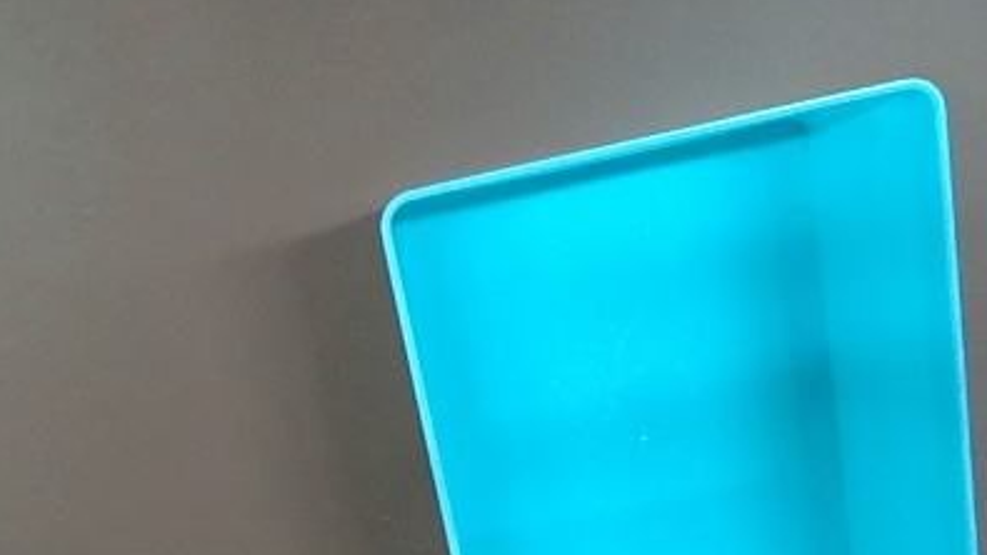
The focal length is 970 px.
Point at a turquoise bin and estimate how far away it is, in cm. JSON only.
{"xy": [685, 336], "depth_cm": 52.0}
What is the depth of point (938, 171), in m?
0.41
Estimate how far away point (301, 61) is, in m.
0.48
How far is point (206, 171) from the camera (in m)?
0.49
